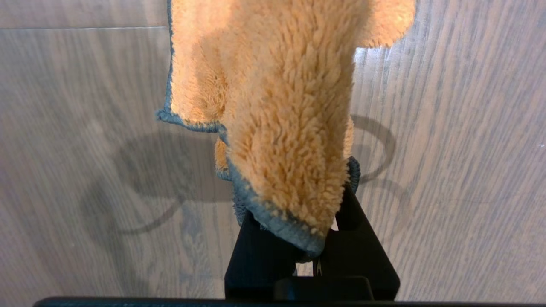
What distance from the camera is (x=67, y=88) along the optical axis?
18.6 cm

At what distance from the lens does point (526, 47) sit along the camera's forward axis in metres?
0.160

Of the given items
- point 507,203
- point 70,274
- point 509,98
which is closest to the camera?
point 509,98

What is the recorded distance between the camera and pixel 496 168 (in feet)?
0.636

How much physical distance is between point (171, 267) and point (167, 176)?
0.340 feet

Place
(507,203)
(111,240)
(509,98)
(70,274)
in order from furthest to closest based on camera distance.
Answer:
(70,274) > (111,240) > (507,203) > (509,98)

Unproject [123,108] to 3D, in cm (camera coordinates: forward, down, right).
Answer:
(19.1, -3.0, -10.4)

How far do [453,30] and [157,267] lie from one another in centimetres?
30.0

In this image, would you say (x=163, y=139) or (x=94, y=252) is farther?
(x=94, y=252)

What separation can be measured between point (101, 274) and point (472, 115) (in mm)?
346

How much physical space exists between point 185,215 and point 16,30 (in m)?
0.167

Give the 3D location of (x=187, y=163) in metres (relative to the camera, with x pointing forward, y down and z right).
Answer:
(0.209, 0.009, -0.064)

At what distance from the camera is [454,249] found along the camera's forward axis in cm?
22.8

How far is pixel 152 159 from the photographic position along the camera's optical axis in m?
0.208

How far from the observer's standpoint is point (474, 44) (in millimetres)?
159

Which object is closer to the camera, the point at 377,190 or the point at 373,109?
the point at 373,109

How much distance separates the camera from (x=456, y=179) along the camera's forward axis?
0.653 feet

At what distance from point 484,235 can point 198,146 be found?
0.796 feet

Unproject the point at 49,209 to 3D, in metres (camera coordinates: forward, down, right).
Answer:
(0.232, 0.051, -0.191)

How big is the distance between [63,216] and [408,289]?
0.317 m

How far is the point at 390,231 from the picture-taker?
8.83 inches

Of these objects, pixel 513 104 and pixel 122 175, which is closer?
pixel 513 104

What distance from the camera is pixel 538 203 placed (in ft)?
0.676
